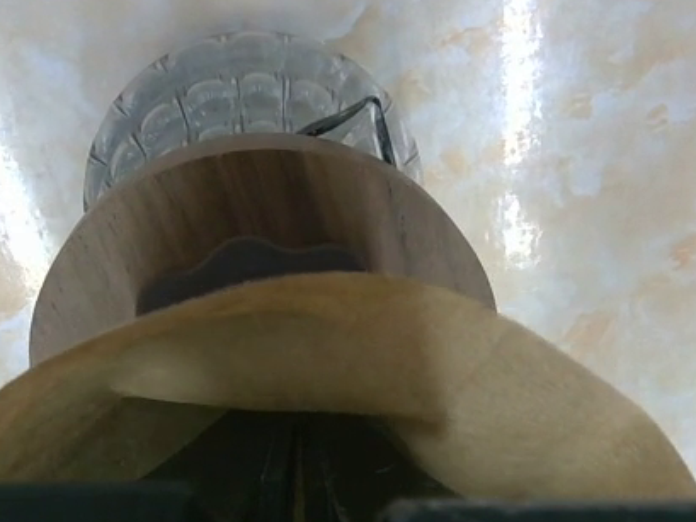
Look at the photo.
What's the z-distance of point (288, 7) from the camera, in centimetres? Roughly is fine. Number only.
21

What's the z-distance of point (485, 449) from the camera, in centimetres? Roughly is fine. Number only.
11

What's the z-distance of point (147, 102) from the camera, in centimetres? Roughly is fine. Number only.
20

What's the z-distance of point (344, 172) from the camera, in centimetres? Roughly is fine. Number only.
13

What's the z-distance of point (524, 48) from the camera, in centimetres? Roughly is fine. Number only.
23

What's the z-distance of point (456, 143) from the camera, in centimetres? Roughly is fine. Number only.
24

